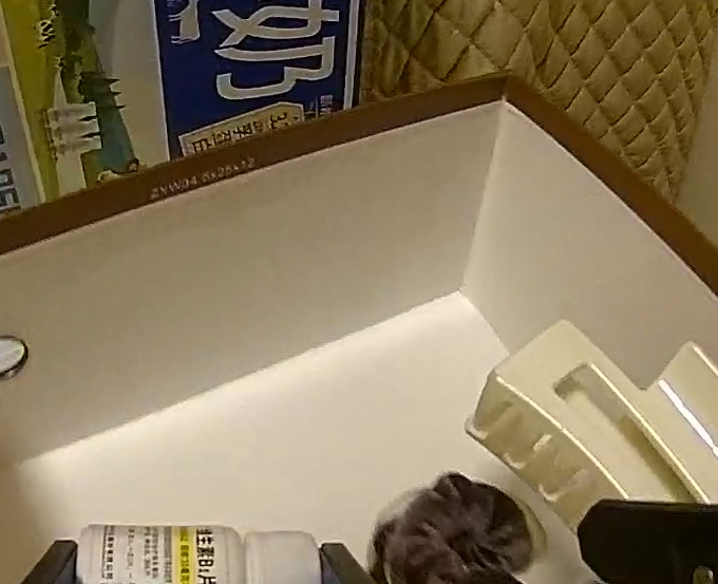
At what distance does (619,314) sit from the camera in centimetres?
27.1

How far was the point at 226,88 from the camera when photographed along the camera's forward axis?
0.332 metres

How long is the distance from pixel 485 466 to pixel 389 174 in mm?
117

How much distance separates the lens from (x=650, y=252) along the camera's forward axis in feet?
0.811

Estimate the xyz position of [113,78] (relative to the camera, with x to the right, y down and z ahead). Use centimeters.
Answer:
(-9.7, -8.9, 30.4)

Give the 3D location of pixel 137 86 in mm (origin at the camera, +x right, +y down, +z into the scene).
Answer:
(-89, -87, 312)

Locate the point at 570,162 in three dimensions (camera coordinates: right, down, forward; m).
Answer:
(0.075, -0.046, 0.268)

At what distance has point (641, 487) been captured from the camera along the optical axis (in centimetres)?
16.8

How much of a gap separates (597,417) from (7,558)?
204 millimetres

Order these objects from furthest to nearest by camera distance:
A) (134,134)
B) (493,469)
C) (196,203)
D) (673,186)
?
(673,186) > (134,134) > (493,469) > (196,203)

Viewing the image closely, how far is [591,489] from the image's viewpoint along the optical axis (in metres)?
0.174

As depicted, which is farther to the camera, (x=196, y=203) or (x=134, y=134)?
(x=134, y=134)

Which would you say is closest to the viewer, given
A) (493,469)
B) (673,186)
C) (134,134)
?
(493,469)

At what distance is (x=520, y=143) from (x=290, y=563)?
198 mm

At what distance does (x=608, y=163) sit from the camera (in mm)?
257

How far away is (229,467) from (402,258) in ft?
0.352

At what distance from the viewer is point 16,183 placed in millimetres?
319

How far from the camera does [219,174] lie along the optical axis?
0.771ft

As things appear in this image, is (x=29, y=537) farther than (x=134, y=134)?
No

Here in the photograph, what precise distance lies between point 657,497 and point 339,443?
0.508 feet

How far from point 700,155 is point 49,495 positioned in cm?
65.6

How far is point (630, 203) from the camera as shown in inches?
9.81

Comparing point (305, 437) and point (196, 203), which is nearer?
point (196, 203)
